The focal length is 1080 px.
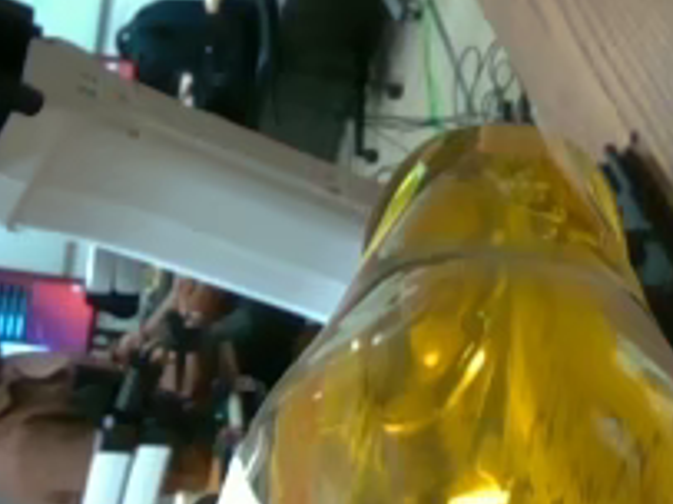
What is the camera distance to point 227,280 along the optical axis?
449 mm

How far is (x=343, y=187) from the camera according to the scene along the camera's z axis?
1.497 ft

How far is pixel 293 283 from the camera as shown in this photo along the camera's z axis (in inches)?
17.88

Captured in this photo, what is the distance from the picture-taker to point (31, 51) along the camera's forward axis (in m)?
0.40

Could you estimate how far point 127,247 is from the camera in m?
0.43

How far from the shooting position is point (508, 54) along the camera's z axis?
94.5 cm

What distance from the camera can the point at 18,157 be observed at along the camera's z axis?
0.40m

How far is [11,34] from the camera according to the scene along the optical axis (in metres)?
0.39

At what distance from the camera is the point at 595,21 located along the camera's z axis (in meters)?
0.76
